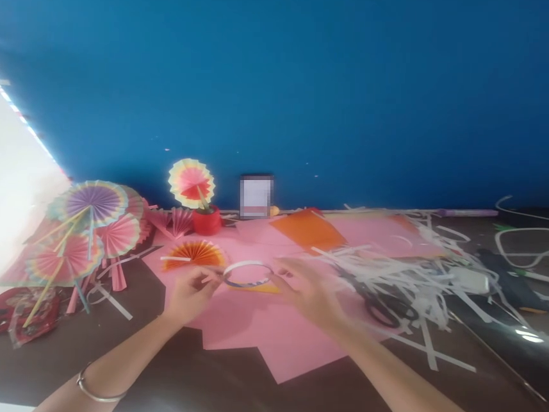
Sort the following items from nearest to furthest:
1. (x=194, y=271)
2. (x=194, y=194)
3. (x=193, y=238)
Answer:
(x=194, y=271) → (x=194, y=194) → (x=193, y=238)

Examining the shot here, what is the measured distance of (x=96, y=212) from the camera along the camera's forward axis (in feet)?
1.079

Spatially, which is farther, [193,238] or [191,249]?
[193,238]

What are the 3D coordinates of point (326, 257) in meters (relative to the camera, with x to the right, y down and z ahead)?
(0.101, 0.143, 0.483)

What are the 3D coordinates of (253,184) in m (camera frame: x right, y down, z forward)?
(-0.050, -0.071, 0.507)

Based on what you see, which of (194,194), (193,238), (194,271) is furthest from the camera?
(193,238)

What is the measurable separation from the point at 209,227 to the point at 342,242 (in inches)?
11.68

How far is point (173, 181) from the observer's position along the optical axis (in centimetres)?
35.9

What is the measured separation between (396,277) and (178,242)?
0.430m

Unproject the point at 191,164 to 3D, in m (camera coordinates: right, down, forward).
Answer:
(-0.169, -0.118, 0.406)

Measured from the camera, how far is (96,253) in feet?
1.011

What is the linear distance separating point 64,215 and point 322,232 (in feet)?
1.890

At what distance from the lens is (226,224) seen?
1.752 ft

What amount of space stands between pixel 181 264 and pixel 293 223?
1.008 ft

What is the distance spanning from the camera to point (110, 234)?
0.354 metres

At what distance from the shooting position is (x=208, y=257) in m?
0.406

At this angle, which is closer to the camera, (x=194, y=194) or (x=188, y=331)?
(x=188, y=331)

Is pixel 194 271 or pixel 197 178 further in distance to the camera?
pixel 197 178

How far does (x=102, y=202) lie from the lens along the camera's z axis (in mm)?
341

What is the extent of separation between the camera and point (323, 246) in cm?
50.5

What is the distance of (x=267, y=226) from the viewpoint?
1.766 ft

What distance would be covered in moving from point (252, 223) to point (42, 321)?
18.94 inches

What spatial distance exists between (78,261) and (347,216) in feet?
2.079
